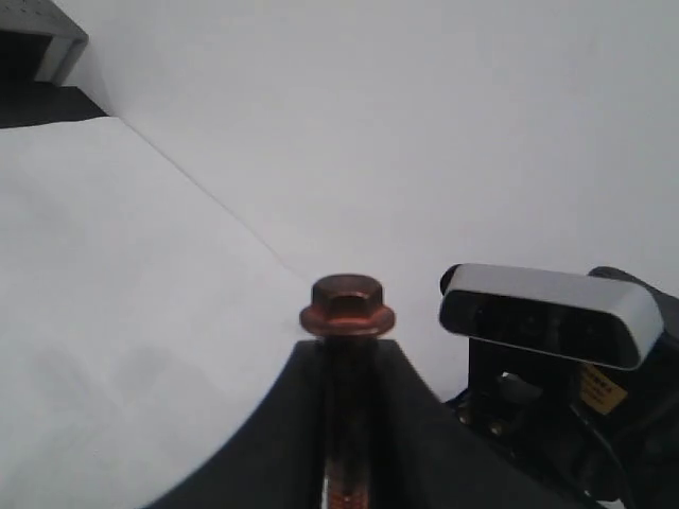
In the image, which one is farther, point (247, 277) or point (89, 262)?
point (247, 277)

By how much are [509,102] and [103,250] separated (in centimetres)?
43.6

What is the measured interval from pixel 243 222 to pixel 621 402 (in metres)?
0.543

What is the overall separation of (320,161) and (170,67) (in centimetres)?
21.6

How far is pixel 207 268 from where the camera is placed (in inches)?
22.94

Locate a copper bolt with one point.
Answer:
[347,310]

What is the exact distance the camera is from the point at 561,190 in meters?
0.573

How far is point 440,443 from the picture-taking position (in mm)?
75

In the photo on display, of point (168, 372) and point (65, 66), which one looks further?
point (65, 66)

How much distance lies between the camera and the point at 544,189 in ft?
1.894

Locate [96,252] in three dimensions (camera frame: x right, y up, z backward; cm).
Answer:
(-22.7, -2.0, -49.0)

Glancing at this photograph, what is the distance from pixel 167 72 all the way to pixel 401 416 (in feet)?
2.108

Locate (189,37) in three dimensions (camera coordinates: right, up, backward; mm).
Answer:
(-178, 229, -622)

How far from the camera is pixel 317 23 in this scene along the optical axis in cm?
58.0

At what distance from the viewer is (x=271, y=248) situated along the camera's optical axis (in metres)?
0.687

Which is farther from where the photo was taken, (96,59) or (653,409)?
(96,59)

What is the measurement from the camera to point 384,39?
0.568 metres

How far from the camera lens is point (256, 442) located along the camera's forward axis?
0.076 metres
